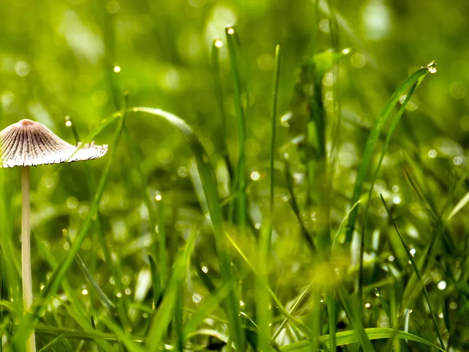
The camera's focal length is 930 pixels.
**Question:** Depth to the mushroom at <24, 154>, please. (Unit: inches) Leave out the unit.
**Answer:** 7.1

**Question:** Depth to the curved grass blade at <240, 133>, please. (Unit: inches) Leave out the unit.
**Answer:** 8.5

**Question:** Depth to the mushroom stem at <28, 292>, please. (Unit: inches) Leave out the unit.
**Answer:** 7.0

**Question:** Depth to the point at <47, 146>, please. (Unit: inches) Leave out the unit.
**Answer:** 7.4

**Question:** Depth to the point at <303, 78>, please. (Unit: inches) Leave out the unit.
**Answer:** 10.2

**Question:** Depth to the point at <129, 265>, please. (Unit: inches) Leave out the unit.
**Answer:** 11.2

